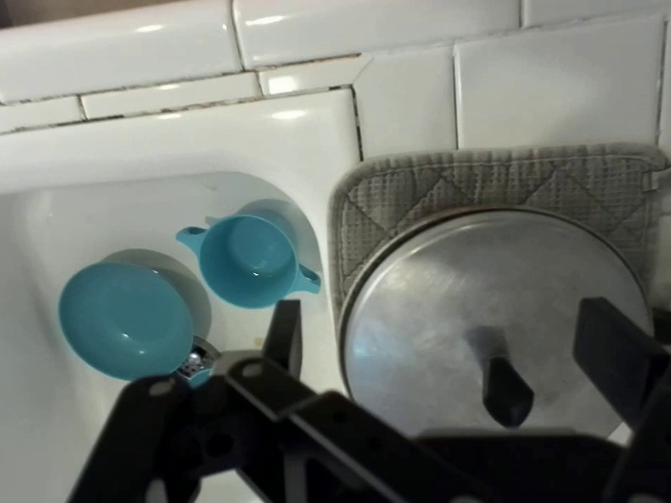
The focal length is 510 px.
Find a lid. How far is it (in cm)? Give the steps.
Position in the image: (462, 308)
Opposite edges: (342, 321), (650, 323)
Size in pixels = √((650 - 342)² + (323 - 321)²) = 308 px
True size ≈ 15.1 cm
Distance = focal length · true size / size in pixels = 510 · 15.1 / 308 = 25.0 cm
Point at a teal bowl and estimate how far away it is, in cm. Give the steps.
Position in the image: (126, 323)
Opposite edges: (63, 331), (187, 308)
Size in pixels = √((187 - 63)² + (331 - 308)²) = 126 px
True size ≈ 13.7 cm
Distance = focal length · true size / size in pixels = 510 · 13.7 / 126 = 55.5 cm
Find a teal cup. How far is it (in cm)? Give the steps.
Position in the image: (254, 273)
Opposite edges: (235, 215), (262, 307)
Size in pixels = √((262 - 235)² + (307 - 215)²) = 96 px
True size ≈ 9.6 cm
Distance = focal length · true size / size in pixels = 510 · 9.6 / 96 = 51.0 cm
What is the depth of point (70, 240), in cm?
55.5
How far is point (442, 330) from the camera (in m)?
0.259
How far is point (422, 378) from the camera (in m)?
0.267
